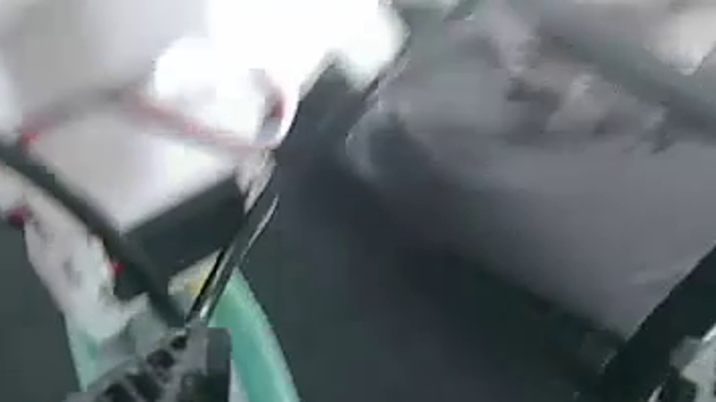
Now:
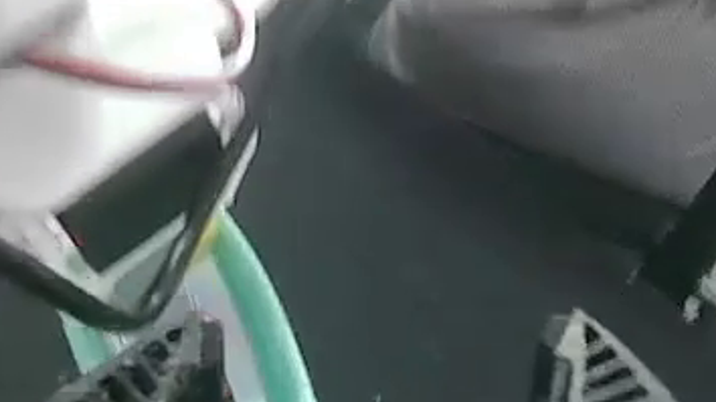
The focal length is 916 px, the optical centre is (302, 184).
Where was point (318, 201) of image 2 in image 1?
[282, 285]
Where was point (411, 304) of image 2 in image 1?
[363, 394]
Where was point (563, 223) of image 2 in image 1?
[511, 333]
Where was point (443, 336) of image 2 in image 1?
out of view
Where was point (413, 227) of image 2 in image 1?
[370, 321]
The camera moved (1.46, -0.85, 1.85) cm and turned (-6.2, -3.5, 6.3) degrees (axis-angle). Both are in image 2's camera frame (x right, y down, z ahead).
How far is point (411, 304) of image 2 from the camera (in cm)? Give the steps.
Match in image 1: (363, 394)
Lens distortion: small
With the camera's turn undone = (363, 394) rotated by (6.2, 3.5, -6.3) degrees = (435, 282)
Parallax in x = 435 - 411 = 24 px
Pixels from centre = 435 - 302 = 133 px
Depth = (focal length * move right - pixels from centre * move ahead) / parallax = (916 * 1.46 - 133 * 1.85) / 24 = (1337.36 - 246.05) / 24 = 1091.31 / 24 = 45.5 cm
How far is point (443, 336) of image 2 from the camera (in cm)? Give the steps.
Match in image 1: out of view, so can't triangulate
Depth by eye ≈ 45.0 cm
